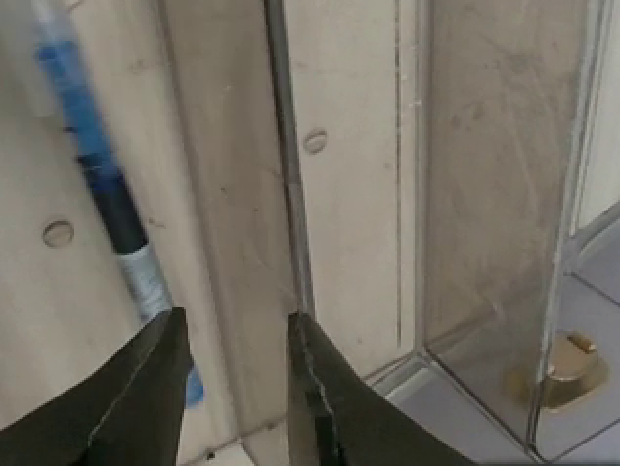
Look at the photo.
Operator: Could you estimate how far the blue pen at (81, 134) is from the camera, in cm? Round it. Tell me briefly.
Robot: The depth of the blue pen at (81, 134) is 18 centimetres.
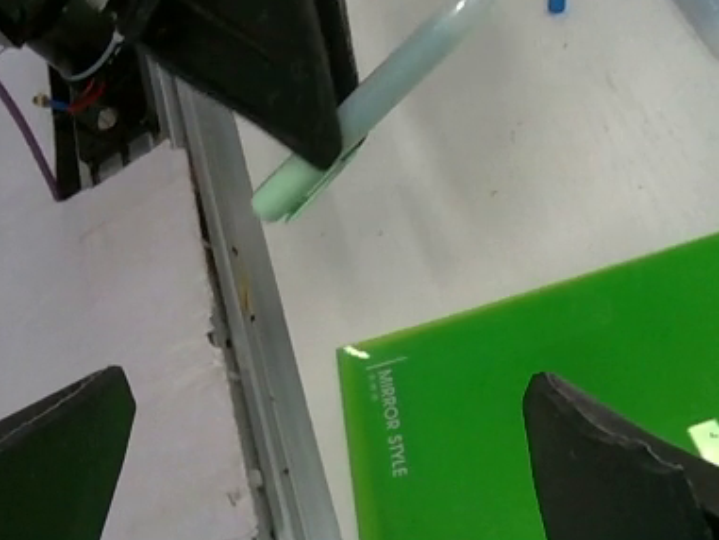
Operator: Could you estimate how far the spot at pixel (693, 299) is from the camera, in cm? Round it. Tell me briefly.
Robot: The depth of the spot at pixel (693, 299) is 31 centimetres.
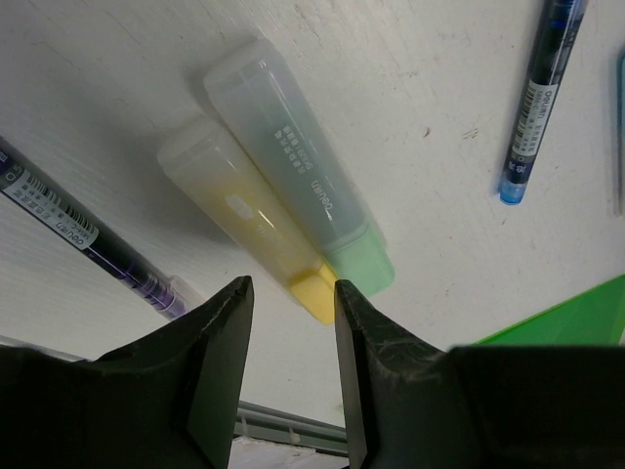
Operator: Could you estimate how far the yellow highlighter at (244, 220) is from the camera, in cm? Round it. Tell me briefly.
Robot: The depth of the yellow highlighter at (244, 220) is 13 centimetres.
